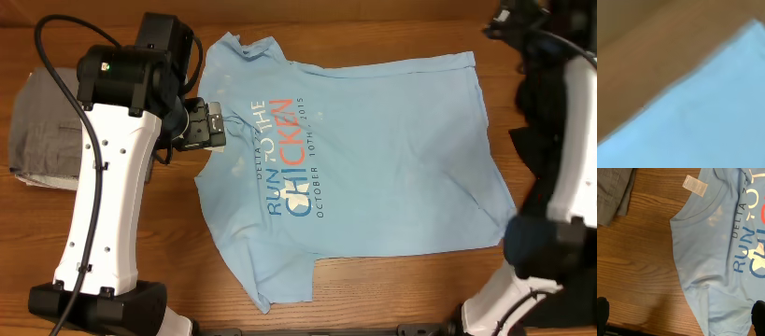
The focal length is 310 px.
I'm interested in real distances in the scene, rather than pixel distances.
Operator: Distance from the point at [677, 50] to the point at [764, 61]?
Robot: It comes to 0.128 m.
Operator: How far does the point at [764, 61] lie from the point of view of this shot?
Robot: 0.402 m or so.
Operator: Give me the depth of the point at [621, 99].
Robot: Around 0.473 m.
Operator: How far away from the viewer does the point at [742, 118] sit?
Robot: Somewhere near 0.397 m.
Operator: i need the depth for the point at [721, 86]
Robot: About 0.417 m.
Operator: Tell me the distance from the viewpoint to the point at [653, 140].
Robot: Estimated at 0.438 m.
Operator: What distance separates the point at [677, 50] from the camera?
Robot: Around 0.455 m.
Operator: Please give distance of the point at [742, 118] from the point at [653, 140].
Robot: Roughly 0.131 m.
